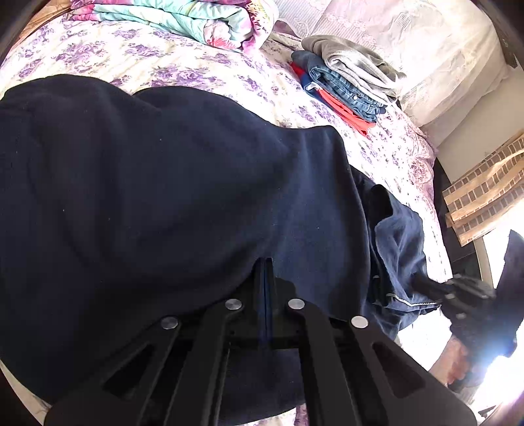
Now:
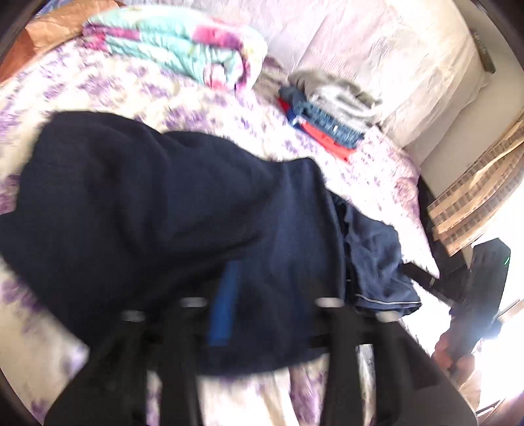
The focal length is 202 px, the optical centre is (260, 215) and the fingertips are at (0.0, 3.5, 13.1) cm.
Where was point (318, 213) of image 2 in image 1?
[340, 193]
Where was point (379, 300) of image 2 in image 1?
[406, 300]
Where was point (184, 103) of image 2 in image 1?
[178, 61]
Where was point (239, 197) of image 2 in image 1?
[239, 177]
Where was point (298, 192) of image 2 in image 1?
[316, 167]
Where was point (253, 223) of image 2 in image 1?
[260, 209]
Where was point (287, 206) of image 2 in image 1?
[303, 184]
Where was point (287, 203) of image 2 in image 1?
[304, 180]
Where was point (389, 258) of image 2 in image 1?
[412, 250]
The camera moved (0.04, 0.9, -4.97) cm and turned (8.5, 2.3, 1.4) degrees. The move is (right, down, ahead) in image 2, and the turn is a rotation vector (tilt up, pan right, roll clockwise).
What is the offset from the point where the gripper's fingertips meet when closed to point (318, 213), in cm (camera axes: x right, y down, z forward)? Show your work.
Same point in image 1: (340, 193)
Lens distortion: too large to triangulate
Estimated depth ≈ 24.7 cm
Right of the camera ≈ 7.4 cm
Down from the camera ≈ -0.2 cm
Offset = (right, down, depth) - fingertips = (7.4, -0.2, 24.7) - (0.0, 3.5, 13.1) = (7.4, -3.7, 11.6) cm
Between the fingers? no
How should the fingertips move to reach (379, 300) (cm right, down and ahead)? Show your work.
Same point in image 1: (406, 300)
Lens distortion: too large to triangulate
Estimated depth ≈ 21.1 cm
Right of the camera ≈ 15.5 cm
Down from the camera ≈ 11.0 cm
Offset = (right, down, depth) - fingertips = (15.5, 11.0, 21.1) - (0.0, 3.5, 13.1) = (15.5, 7.5, 8.0) cm
Between the fingers? no
